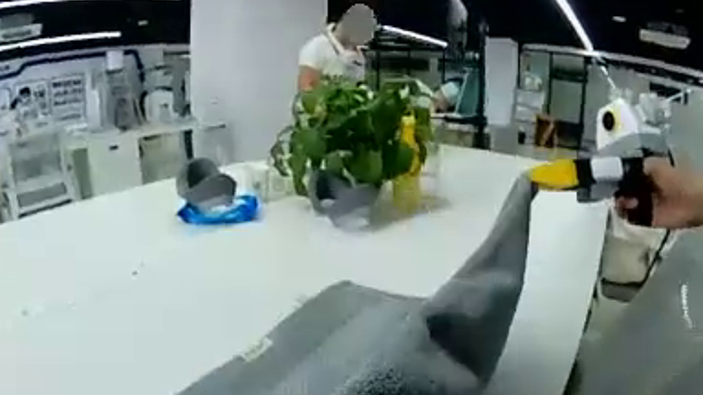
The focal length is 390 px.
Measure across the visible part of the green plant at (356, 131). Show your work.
Physical size ≈ 37.1 cm
Edges: (275, 141), (431, 122)
Apparent size = √((431 - 275)² + (141 - 122)²) = 157 px
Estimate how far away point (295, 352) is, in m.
0.397
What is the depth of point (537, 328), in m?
0.444
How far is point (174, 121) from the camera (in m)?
3.154
